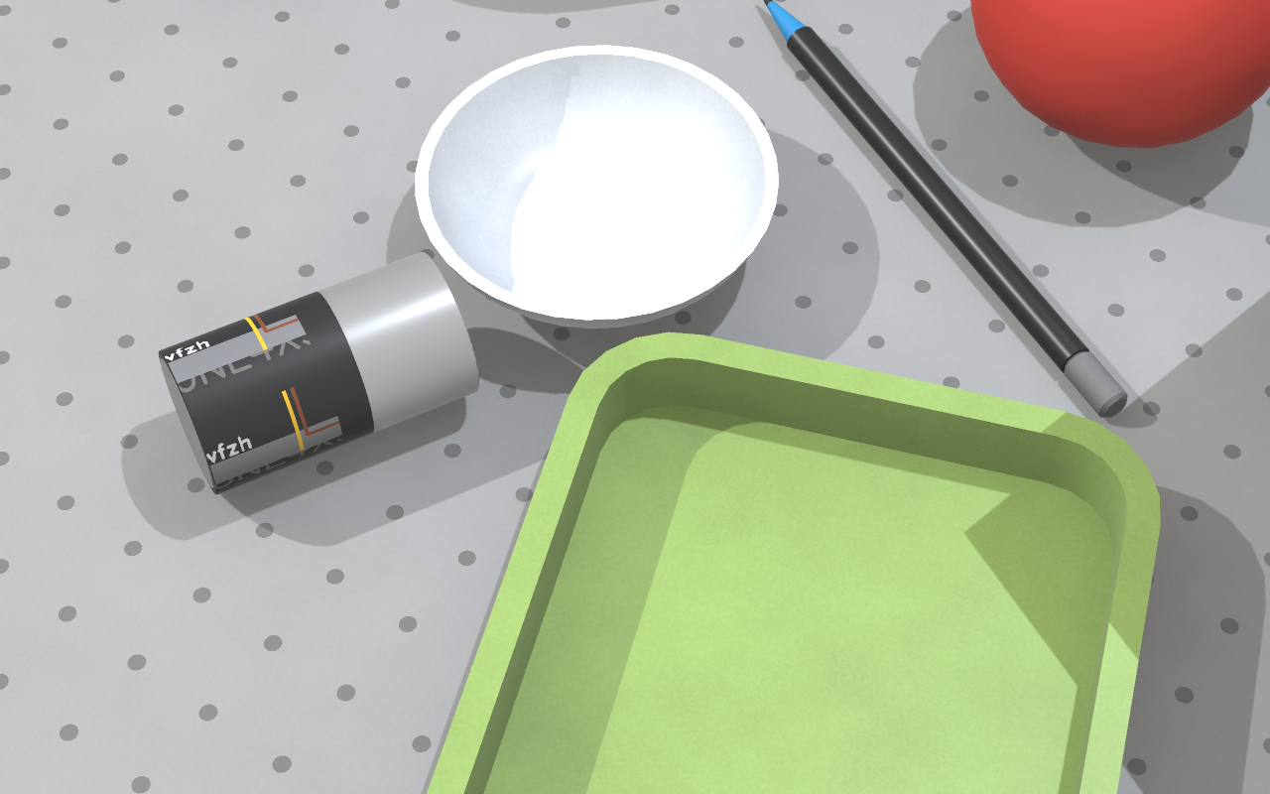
Taking 40 cm as the threshold, is the battery at pixel x=319, y=371 beyond it from the camera? Yes or no?
yes

In the actual world, the spot at x=1143, y=490 is how far from the spot at x=1249, y=76? Give it in cm.
approximately 10.6 cm

Kindly provide the distance between the battery at pixel x=319, y=371 and the pen at pixel x=952, y=217. Give it in cm.
approximately 15.3 cm

I need the depth offset of the bowl at pixel x=596, y=185 relative to the spot at x=874, y=650, please. Give it in cm.
approximately 7.3 cm

Quick one: depth of the pen at pixel x=952, y=217? Give it in cm.
approximately 52.5 cm

How far away does the spot at x=1249, y=76 sit from the point where this was shot? Give it in cm.
approximately 50.8 cm

What's the z-distance of the spot at x=595, y=261 from the camera? Give it in cm.
approximately 52.3 cm

How far do you reckon the bowl at pixel x=596, y=185 is from the spot at x=1206, y=612? Give it in cm.
approximately 17.2 cm

